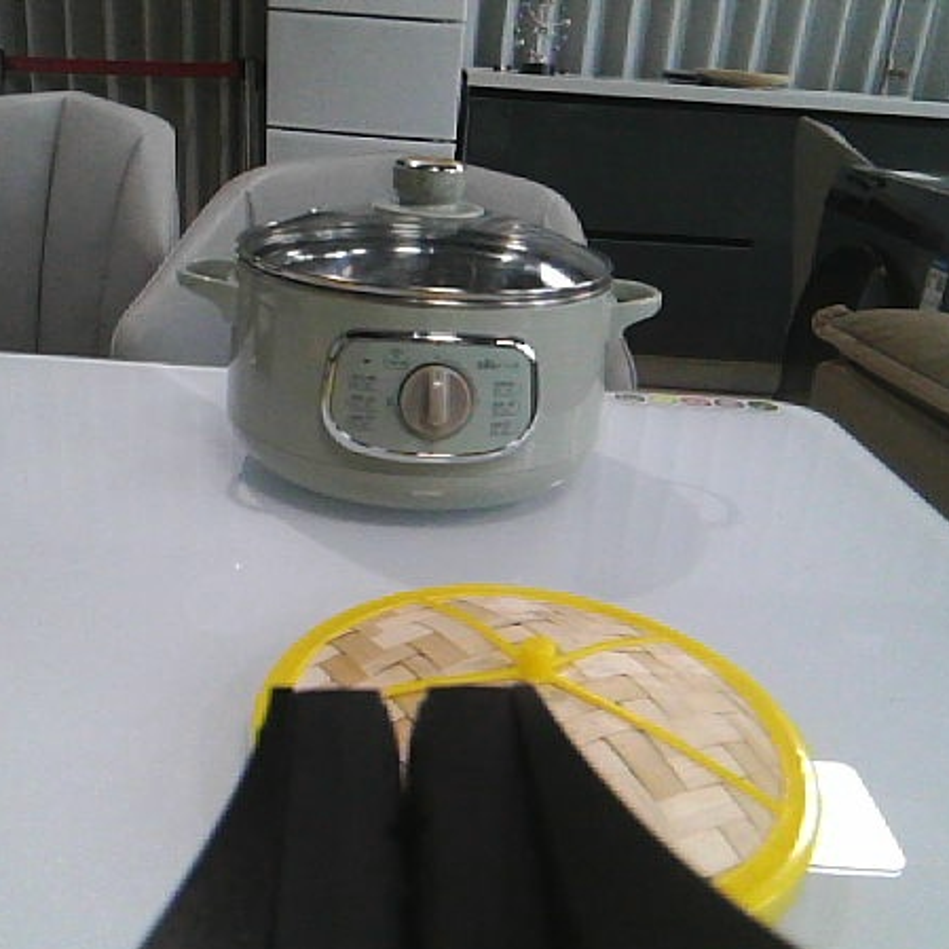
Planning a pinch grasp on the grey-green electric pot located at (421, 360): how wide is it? Probably around 9.3 inches.
